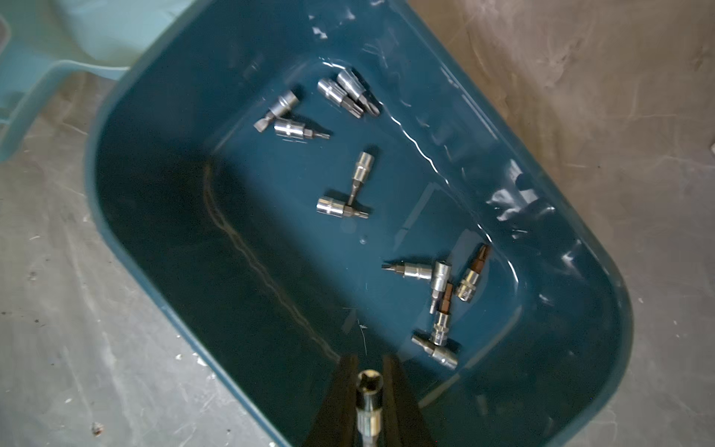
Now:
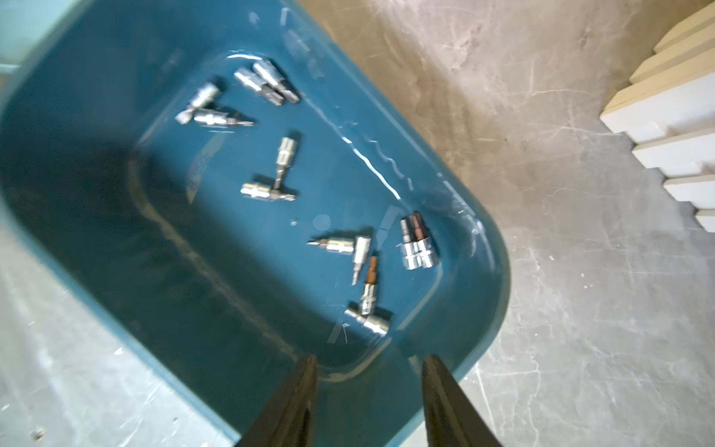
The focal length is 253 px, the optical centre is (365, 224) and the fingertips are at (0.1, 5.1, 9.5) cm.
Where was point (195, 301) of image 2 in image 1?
[260, 314]
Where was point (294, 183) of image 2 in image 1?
[368, 200]
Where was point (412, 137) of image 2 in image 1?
[521, 157]
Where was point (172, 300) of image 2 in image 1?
[238, 310]
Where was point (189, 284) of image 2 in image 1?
[256, 297]
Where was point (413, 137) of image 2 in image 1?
[523, 157]
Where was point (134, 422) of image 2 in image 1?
[189, 429]
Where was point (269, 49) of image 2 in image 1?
[353, 58]
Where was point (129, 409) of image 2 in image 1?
[184, 415]
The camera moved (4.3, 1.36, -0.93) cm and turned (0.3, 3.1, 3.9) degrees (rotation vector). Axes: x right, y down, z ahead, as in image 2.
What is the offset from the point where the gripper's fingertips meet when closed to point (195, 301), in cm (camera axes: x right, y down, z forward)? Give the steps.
In image 1: (260, 314)
Lens distortion: small
Without the rotation = (260, 314) rotated by (-0.3, -3.1, -3.9) degrees = (250, 325)
Parallax in x = 250 − 195 = 55 px
Pixels from centre = 250 − 365 = -115 px
Depth = (focal length × move right − pixels from centre × move ahead) ÷ parallax = (253 × 4.3 − (-115) × (-0.93)) ÷ 55 = (1087.9 − 106.95) ÷ 55 = 980.95 ÷ 55 = 17.8 cm
Right of the camera ≈ -12.0 cm
Down from the camera ≈ 5.1 cm
Offset = (right, down, depth) − fingertips = (-12.0, 5.1, 17.8) − (0.1, 5.1, 9.5) = (-12.1, 0.0, 8.3) cm
Between the fingers? no
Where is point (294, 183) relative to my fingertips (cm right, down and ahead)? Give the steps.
In image 1: (368, 200)
Lens distortion: small
Without the rotation = (368, 200) rotated by (-0.3, -3.1, -3.9) degrees = (353, 202)
Parallax in x = 353 − 294 = 59 px
Pixels from centre = 353 − 365 = -12 px
Depth = (focal length × move right − pixels from centre × move ahead) ÷ parallax = (253 × 4.3 − (-12) × (-0.93)) ÷ 59 = (1087.9 − 11.16) ÷ 59 = 1076.74 ÷ 59 = 18.2 cm
Right of the camera ≈ -5.1 cm
Down from the camera ≈ -2.8 cm
Offset = (right, down, depth) − fingertips = (-5.1, -2.8, 18.2) − (0.1, 5.1, 9.5) = (-5.2, -7.9, 8.7) cm
Between the fingers? no
